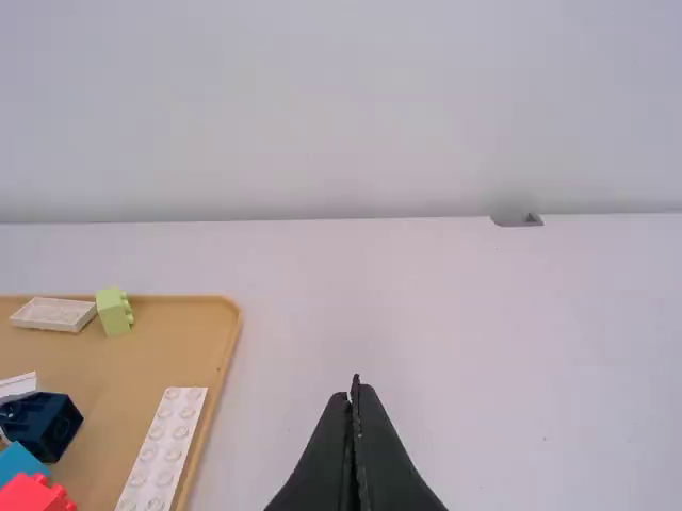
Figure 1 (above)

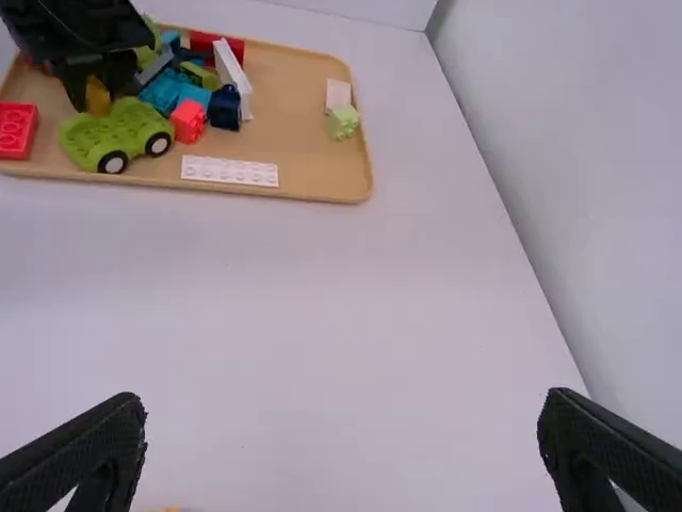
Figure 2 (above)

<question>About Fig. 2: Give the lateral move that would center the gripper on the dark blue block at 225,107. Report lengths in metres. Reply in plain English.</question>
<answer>About 0.127 metres left, I think.</answer>
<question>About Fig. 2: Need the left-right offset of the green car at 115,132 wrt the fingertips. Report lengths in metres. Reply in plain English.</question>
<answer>Roughly 0.218 metres left.</answer>
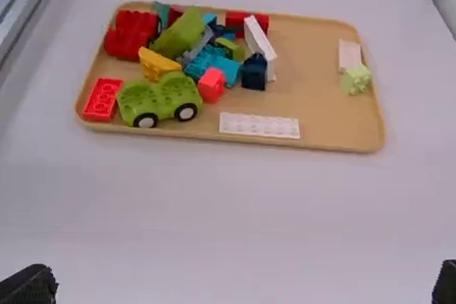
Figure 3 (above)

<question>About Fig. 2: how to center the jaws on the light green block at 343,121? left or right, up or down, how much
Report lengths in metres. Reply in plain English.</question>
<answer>The move is 0.001 metres left and 0.005 metres up.</answer>
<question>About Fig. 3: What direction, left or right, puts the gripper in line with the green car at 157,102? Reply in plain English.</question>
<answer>Left.</answer>
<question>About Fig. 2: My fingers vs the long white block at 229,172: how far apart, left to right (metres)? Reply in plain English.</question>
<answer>Maybe 0.117 metres left.</answer>
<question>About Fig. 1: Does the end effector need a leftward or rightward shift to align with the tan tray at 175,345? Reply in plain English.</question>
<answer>The answer is left.</answer>
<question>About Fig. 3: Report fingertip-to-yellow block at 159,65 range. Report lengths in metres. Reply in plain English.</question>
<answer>The fingertips are 0.438 metres from the yellow block at 159,65.</answer>
